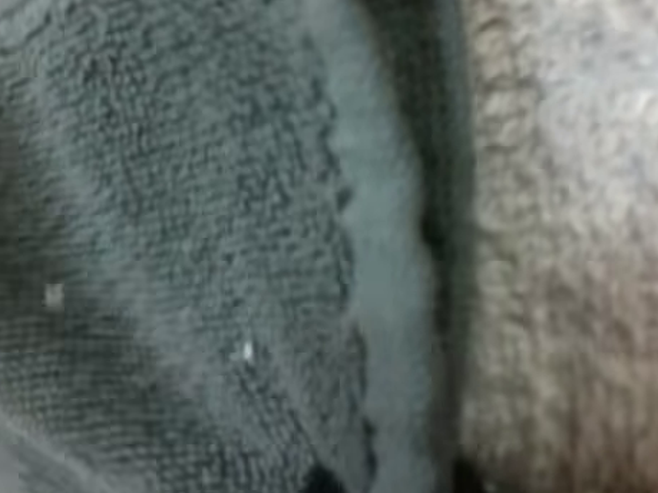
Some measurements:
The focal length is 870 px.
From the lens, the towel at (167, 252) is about 14.1 cm away.
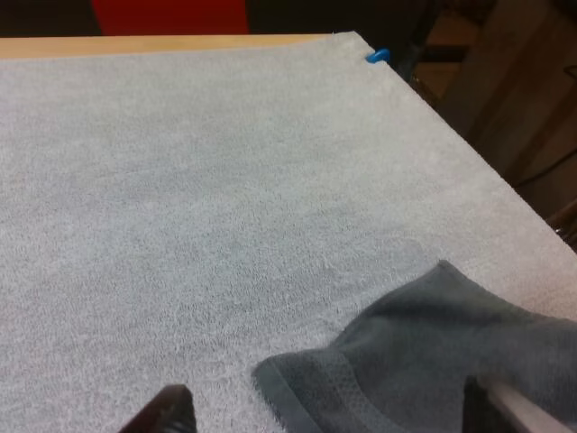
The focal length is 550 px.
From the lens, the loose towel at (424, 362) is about 34.6 cm away.
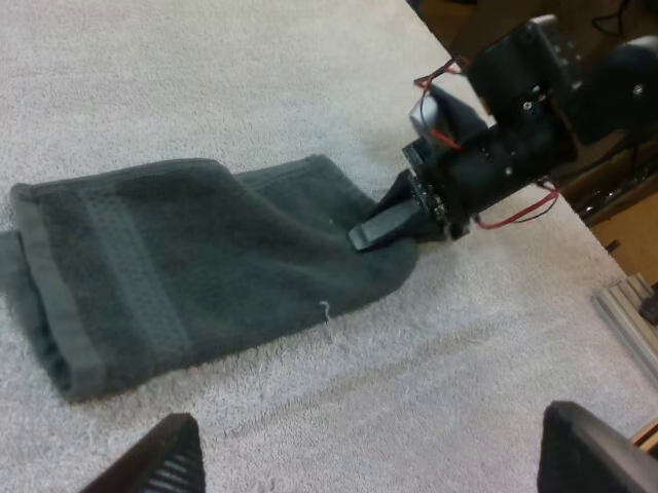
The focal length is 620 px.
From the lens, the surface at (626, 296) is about 57.3 cm away.
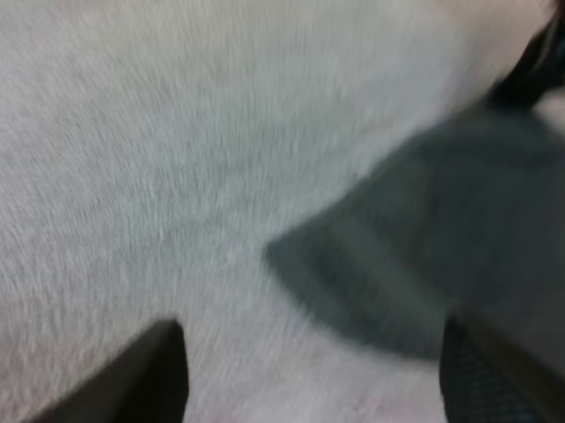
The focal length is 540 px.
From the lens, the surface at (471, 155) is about 27.6 cm away.
